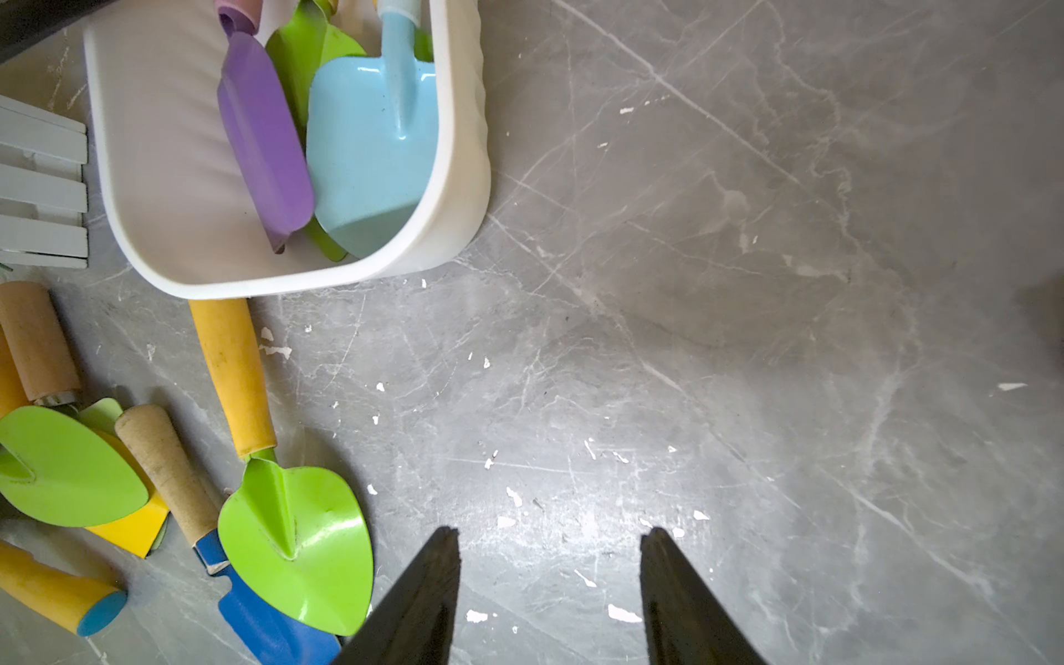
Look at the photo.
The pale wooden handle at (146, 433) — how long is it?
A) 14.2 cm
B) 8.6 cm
B) 8.6 cm
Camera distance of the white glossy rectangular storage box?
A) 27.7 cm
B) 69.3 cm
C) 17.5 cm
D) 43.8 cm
C) 17.5 cm
